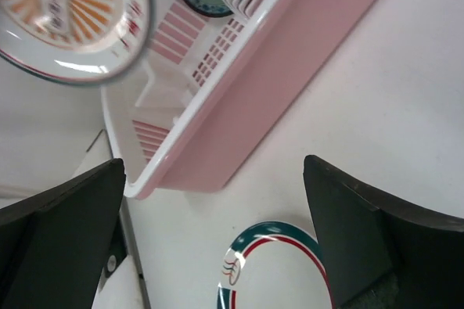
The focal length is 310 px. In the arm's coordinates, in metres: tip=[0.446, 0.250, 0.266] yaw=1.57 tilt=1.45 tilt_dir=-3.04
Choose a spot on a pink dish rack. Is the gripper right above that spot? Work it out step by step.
Pink dish rack: at (217, 80)
Spot straight below the gripper: (379, 232)
Gap right in the image ≈ -0.076 m
Gap up in the image ≈ 0.140 m
Image right, in the arm's axes = (cos(yaw), sin(yaw)) = (cos(1.57), sin(1.57)) = (0.001, 1.000)
Image up, in the arm's axes = (-sin(yaw), cos(yaw)) = (-1.000, 0.001)
Move = gap right × image right + gap up × image up = -0.076 × (0.001, 1.000) + 0.140 × (-1.000, 0.001) = (-0.140, -0.076) m
New position = tip + move = (0.446, 0.250) + (-0.140, -0.076) = (0.306, 0.174) m
Length of the move = √((-0.140)² + (-0.076)²) = 0.159 m
Lined up (within 0.02 m)? 0.159 ≥ 0.02, so no
